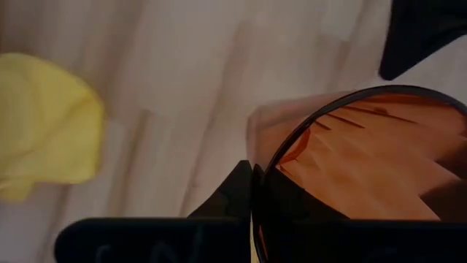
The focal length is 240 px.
How far to the side of the end effector does the yellow cloth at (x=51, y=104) lie in centimetres? Reply in plain English. Answer: In the left-right direction, the yellow cloth is displaced from the claw by 21.2 cm left.
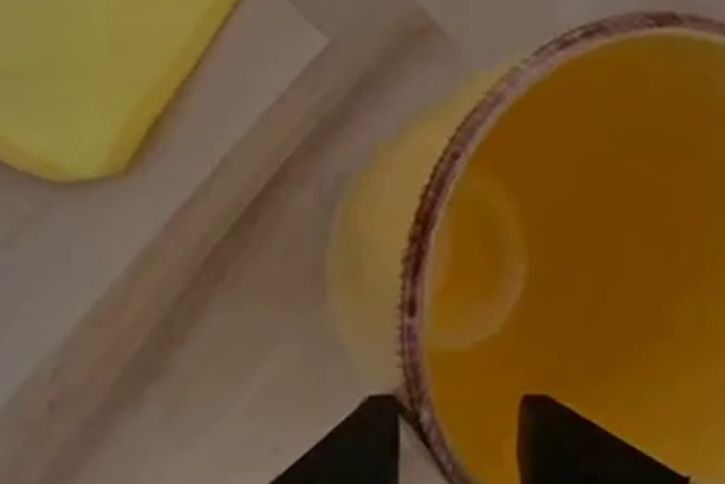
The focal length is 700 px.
How far to the side of the end effector does the mug lie in centimetres? Reply in plain English. Answer: In the left-right direction, the mug is displaced from the claw by 3.5 cm right.
